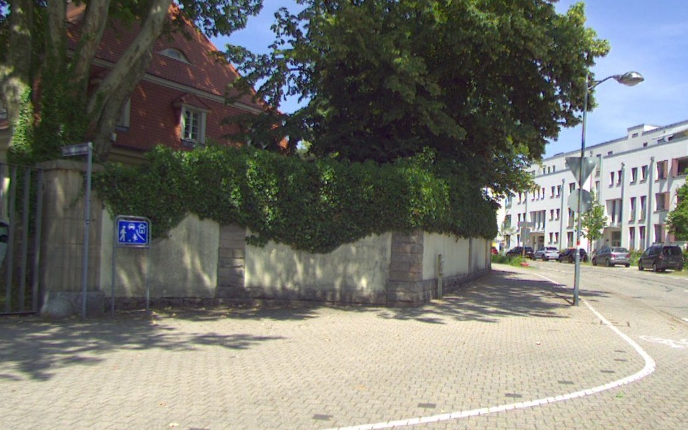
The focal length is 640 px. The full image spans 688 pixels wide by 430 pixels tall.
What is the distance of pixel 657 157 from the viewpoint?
59.4 m

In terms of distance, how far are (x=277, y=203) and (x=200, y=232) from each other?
177cm

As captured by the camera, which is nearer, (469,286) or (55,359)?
(55,359)

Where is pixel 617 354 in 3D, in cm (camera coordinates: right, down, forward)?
(379, 186, 859)

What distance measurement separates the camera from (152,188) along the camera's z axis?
1352cm

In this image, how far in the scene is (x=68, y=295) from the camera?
485 inches

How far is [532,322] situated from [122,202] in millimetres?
8561

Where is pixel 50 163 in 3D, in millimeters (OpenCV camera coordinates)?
(-5577, -936, 12365)

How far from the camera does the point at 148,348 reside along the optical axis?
8531 millimetres

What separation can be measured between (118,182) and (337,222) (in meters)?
4.70

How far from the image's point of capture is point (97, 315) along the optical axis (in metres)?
12.1

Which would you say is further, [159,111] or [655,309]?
[159,111]

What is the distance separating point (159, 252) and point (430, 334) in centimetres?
645

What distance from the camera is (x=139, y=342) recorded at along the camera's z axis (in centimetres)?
909

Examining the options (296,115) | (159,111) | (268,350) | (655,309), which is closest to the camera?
(268,350)

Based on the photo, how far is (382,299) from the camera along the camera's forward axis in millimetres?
14396

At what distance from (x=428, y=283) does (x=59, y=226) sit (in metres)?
8.15

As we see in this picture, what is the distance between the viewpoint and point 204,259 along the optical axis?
14138 millimetres

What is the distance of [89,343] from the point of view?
8932 mm

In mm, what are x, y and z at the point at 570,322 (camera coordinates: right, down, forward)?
(4500, 2044, 12380)

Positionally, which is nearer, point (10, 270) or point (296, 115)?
point (10, 270)

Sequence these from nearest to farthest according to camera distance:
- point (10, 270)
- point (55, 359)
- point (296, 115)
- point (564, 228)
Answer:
1. point (55, 359)
2. point (10, 270)
3. point (296, 115)
4. point (564, 228)

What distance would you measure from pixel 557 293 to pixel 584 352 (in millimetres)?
8980
